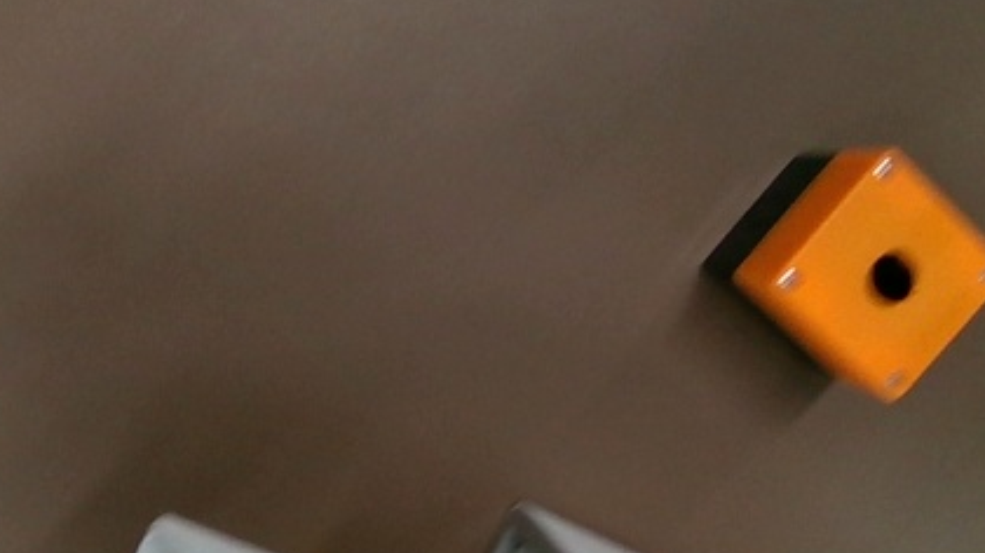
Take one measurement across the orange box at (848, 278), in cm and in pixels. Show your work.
Real span: about 8.2 cm
Edge pixels: (795, 340), (932, 183)
Apparent span = sqrt((932 - 795)^2 + (340 - 183)^2) = 208 px
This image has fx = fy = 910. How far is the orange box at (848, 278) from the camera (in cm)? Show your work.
Depth = focal length * real span / apparent span = 910 * 8.2 / 208 = 35.9 cm
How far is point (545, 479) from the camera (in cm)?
42.6
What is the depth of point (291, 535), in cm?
41.6
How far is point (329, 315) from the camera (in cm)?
40.5
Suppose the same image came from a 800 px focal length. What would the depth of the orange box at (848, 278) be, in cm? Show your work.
Depth = focal length * real span / apparent span = 800 * 8.2 / 208 = 31.5 cm
